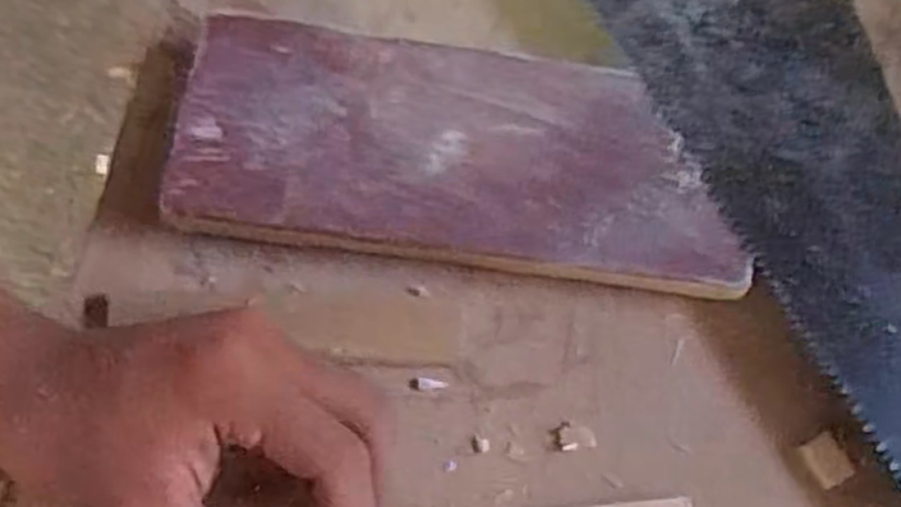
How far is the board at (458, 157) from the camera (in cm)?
35.7
